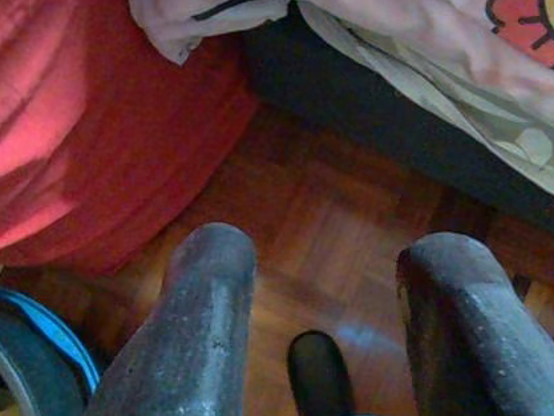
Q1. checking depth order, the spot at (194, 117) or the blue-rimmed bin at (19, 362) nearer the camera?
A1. The blue-rimmed bin at (19, 362).

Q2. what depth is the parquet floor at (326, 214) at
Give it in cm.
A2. 72 cm.

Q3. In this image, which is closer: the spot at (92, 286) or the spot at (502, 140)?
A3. The spot at (502, 140).

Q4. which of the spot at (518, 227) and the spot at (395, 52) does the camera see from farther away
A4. The spot at (518, 227).

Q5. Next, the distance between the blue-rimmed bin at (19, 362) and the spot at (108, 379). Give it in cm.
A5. 44 cm.

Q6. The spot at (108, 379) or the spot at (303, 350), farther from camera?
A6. The spot at (303, 350).

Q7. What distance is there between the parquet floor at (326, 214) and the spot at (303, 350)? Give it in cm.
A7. 18 cm.

